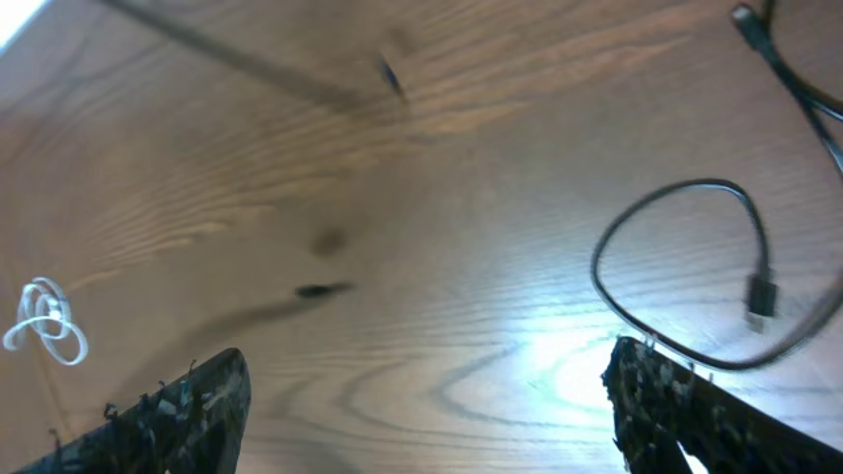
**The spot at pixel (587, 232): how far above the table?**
Approx. 0.0 centimetres

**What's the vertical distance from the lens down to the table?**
Approx. 33.6 centimetres

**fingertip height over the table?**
Approx. 25.8 centimetres

